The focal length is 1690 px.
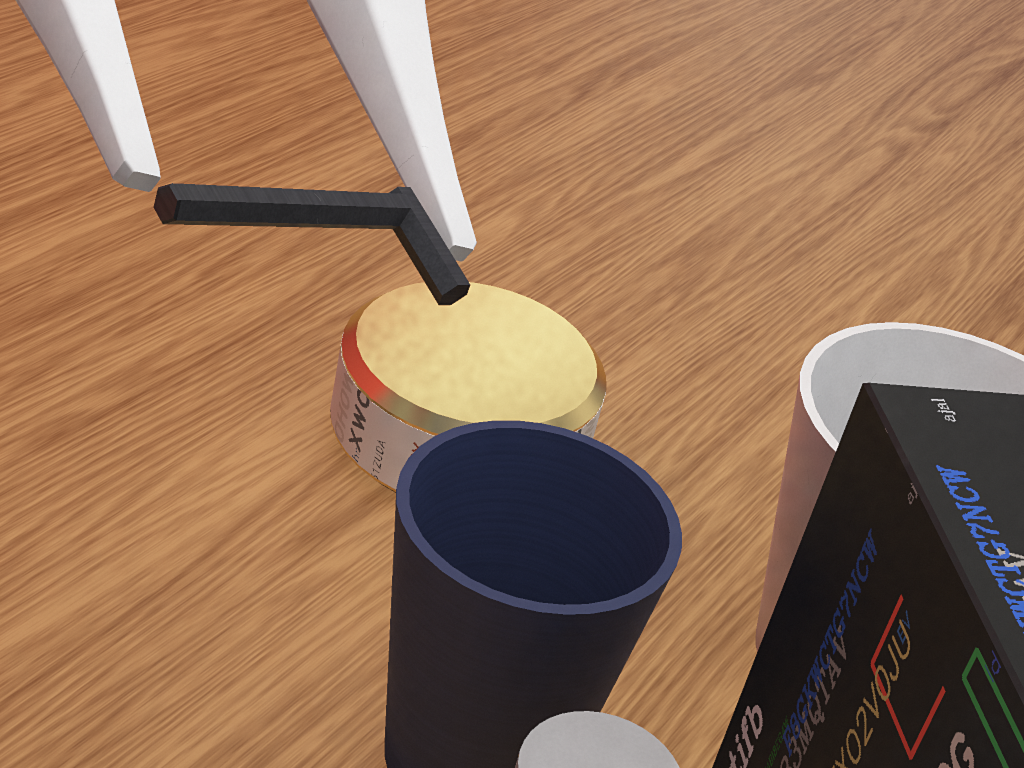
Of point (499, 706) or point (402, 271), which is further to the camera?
point (402, 271)

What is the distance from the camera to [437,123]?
290mm

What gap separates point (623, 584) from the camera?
0.418 metres

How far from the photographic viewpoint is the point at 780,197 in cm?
73.2

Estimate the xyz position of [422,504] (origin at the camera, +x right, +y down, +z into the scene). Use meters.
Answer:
(-0.022, 0.029, 0.409)

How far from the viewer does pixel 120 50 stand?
0.803 ft

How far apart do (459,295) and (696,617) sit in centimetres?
25.7

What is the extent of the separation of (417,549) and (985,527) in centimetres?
13.6

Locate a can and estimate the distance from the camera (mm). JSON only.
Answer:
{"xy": [456, 372], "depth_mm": 520}

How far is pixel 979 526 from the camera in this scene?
285mm

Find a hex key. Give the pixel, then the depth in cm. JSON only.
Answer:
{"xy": [322, 214], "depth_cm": 25.6}

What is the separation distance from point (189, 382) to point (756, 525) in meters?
0.189

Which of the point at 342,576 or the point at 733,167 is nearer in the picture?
the point at 342,576

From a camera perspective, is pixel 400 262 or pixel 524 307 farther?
pixel 400 262

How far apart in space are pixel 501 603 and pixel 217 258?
0.916 ft

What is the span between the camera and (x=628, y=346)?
61.4 centimetres

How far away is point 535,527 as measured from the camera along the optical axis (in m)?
0.432

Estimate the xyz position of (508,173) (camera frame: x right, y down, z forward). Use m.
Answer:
(-0.001, -0.087, 0.701)

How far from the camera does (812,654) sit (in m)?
0.328
